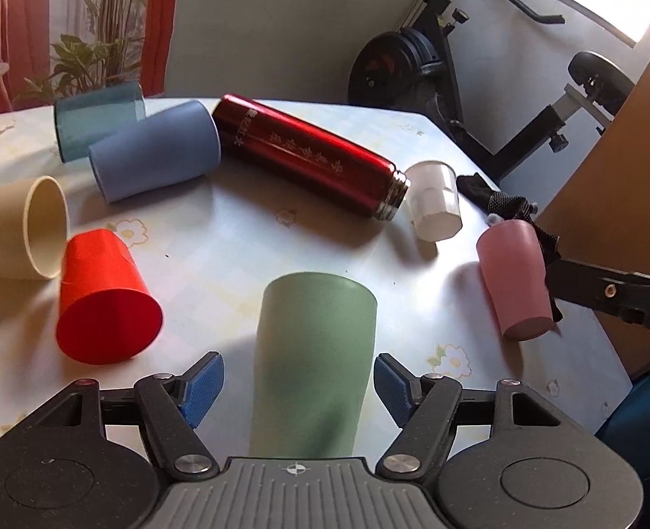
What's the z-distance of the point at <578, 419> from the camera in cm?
28.6
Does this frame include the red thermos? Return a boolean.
true
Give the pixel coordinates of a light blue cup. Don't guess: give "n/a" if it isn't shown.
<157, 149>
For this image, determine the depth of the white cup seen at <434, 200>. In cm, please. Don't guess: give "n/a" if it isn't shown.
33.8
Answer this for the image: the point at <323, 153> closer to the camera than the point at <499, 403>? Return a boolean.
false
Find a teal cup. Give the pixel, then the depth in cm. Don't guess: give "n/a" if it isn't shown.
<95, 116>, 25.9 cm
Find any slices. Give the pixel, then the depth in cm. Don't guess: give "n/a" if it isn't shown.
n/a
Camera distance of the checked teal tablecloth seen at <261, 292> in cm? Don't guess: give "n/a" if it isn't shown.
n/a
